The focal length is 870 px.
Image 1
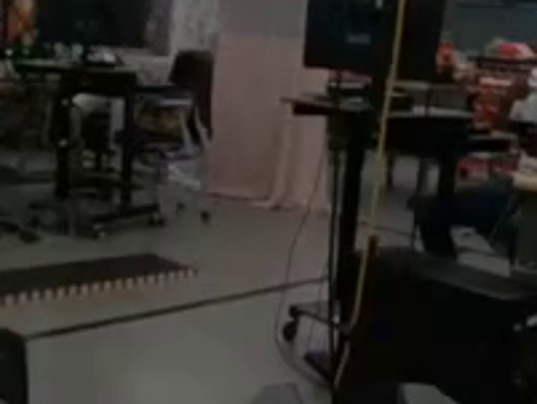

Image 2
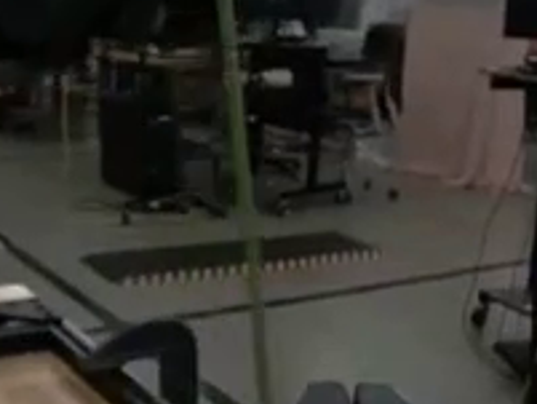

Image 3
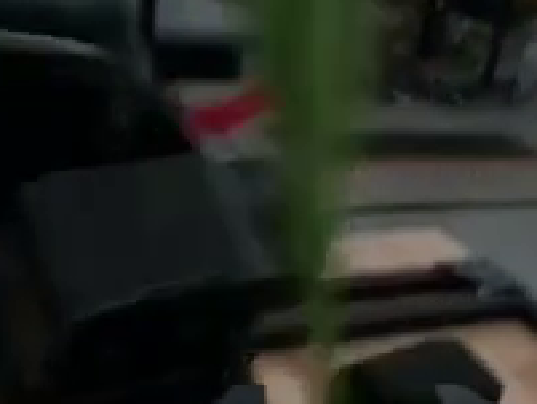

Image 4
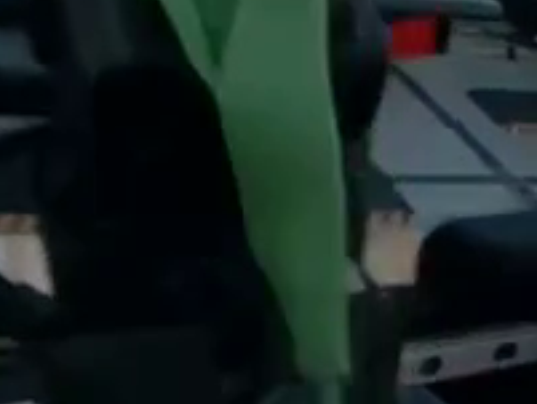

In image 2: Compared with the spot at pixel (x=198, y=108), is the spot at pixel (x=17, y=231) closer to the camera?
Yes.
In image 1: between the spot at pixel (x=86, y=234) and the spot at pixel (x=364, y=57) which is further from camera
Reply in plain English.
Given the spot at pixel (x=86, y=234) and the spot at pixel (x=364, y=57), the farther one from the lens is the spot at pixel (x=86, y=234).
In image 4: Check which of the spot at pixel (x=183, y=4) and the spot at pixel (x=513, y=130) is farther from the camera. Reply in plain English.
Of the spot at pixel (x=183, y=4) and the spot at pixel (x=513, y=130), the more remote from the camera is the spot at pixel (x=513, y=130).
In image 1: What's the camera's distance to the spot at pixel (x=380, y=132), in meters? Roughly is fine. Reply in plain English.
The camera depth at the spot at pixel (x=380, y=132) is 2.6 m.
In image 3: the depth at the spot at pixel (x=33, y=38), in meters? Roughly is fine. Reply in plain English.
The depth of the spot at pixel (x=33, y=38) is 0.2 m.
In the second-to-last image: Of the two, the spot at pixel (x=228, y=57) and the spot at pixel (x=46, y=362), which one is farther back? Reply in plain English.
Given the spot at pixel (x=228, y=57) and the spot at pixel (x=46, y=362), the farther one from the lens is the spot at pixel (x=228, y=57).
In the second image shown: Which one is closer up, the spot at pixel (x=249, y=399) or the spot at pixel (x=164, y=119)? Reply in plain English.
Of the spot at pixel (x=249, y=399) and the spot at pixel (x=164, y=119), the camera is closer to the spot at pixel (x=249, y=399).
